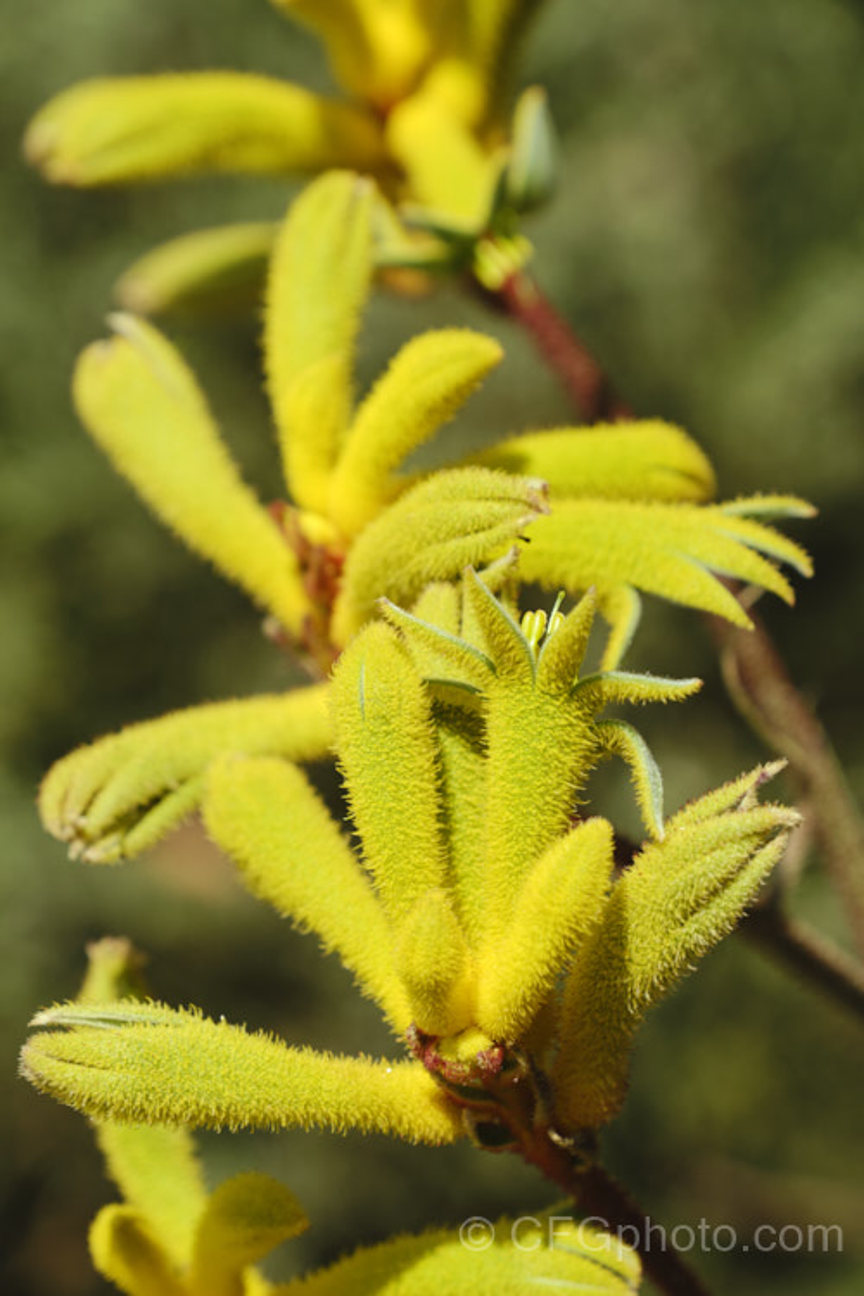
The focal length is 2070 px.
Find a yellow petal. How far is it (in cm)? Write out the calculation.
Position in the image: (225, 1075)
Edge pixels: (25, 1048), (457, 1113)
Apparent size = √((457 - 25)² + (1113 - 1048)²) = 437 px
True size ≈ 2.7 cm
Depth = focal length × true size / apparent size = 2070 × 2.7 / 437 = 12.8 cm
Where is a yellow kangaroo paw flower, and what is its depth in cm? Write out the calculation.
Position in the image: (194, 128)
Edge pixels: (28, 132), (377, 128)
Apparent size = √((377 - 28)² + (132 - 128)²) = 349 px
True size ≈ 3.1 cm
Depth = focal length × true size / apparent size = 2070 × 3.1 / 349 = 18.4 cm
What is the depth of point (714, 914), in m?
0.12
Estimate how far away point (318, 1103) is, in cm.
12.8
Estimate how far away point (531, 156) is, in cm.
18.0
